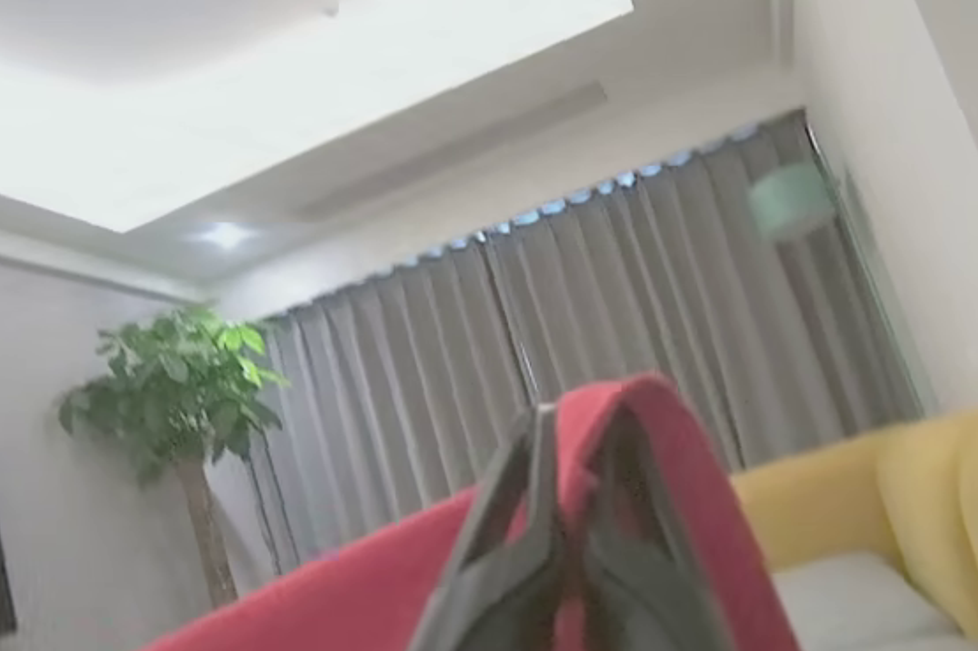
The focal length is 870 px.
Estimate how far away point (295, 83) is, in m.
3.13
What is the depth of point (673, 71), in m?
3.61
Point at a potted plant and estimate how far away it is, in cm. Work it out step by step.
Pixel: (168, 404)
Endpoints: (146, 484), (276, 372)
Apparent size = sqrt((276 - 146)^2 + (484 - 372)^2) = 172 px
Real size ≈ 66.8 cm
Distance = focal length * real size / apparent size = 870 * 66.8 / 172 = 337.9 cm
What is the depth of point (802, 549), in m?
2.73
